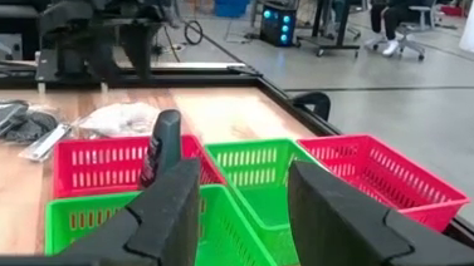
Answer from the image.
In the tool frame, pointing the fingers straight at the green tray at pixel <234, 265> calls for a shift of 13 millimeters to the right and 191 millimeters down.
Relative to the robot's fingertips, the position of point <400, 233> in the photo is lower.
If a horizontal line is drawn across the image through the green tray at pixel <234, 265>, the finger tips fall above it.
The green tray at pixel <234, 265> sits 260 millimeters from the gripper's fingertips.
